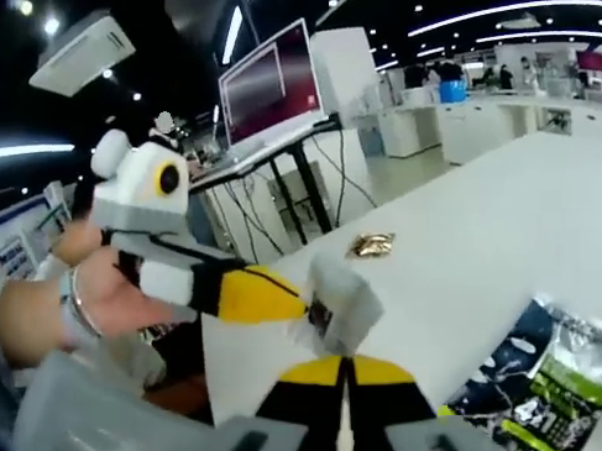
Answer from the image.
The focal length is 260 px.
The segment joining point 313,116 and the small pale packet at 343,302 has a length of 0.462 m.
The actual distance between point 497,143 and point 277,84 is close to 2.458 m.
The straight-line distance between point 347,22 and point 140,298 is 5.426 m.
Looking at point 347,22 and the small pale packet at 343,302, the camera sits closer to the small pale packet at 343,302.
Relative to the camera, point 299,357 is deeper than point 137,215 by 0.084 m.
